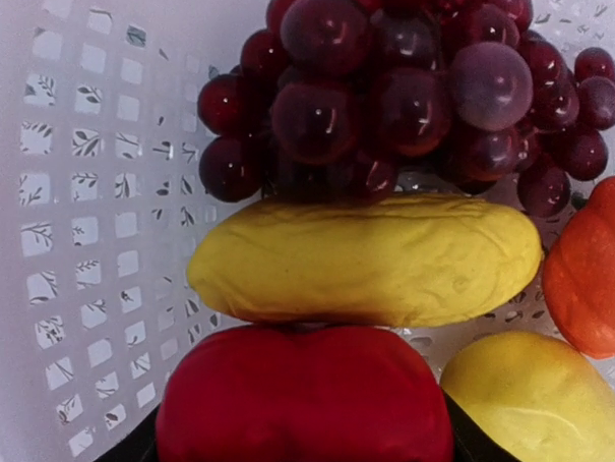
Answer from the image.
> distance from camera to the grapes at pixel (x=390, y=83)? Reply in plain English.
The z-distance from the camera to the grapes at pixel (x=390, y=83) is 6.9 cm.
> Tell me if the surface at (x=450, y=371) is farther away than the orange fruit at pixel (x=599, y=278). (yes/no)
Yes.
> closer one? the surface at (x=454, y=234) / the red pepper at pixel (x=304, y=400)
Reply in plain English.
Between the surface at (x=454, y=234) and the red pepper at pixel (x=304, y=400), the one closer to the camera is the red pepper at pixel (x=304, y=400).
> How much is the distance from the red pepper at pixel (x=304, y=400) to the orange fruit at pixel (x=599, y=278)? Reply in plain English.
Taking depth into account, the red pepper at pixel (x=304, y=400) and the orange fruit at pixel (x=599, y=278) are 9.6 cm apart.
> How far off is the surface at (x=416, y=115) from whoever took this picture? Reply in plain English.
The surface at (x=416, y=115) appears at a camera distance of 6.8 cm.
> Need depth of the surface at (x=259, y=61) from the camera. Reply in plain English.
The surface at (x=259, y=61) lies at roughly 9.5 cm from the camera.
